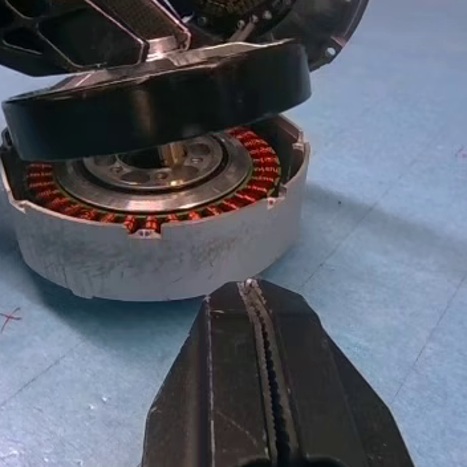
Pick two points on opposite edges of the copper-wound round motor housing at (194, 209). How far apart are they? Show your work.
Actual size ≈ 7.9 cm
Edges: (14, 220), (300, 203)
Size in pixels = √((300 - 14)² + (220 - 203)²) = 287 px
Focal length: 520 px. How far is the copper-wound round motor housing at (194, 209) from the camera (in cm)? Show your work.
Distance from the camera = focal length · actual size / size in pixels = 520 · 7.9 / 287 = 14.3 cm
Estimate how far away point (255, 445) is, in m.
0.06
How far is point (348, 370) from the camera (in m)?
0.07
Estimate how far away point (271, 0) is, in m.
0.15
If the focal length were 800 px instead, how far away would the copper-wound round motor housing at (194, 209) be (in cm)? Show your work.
Distance from the camera = focal length · actual size / size in pixels = 800 · 7.9 / 287 = 22.0 cm
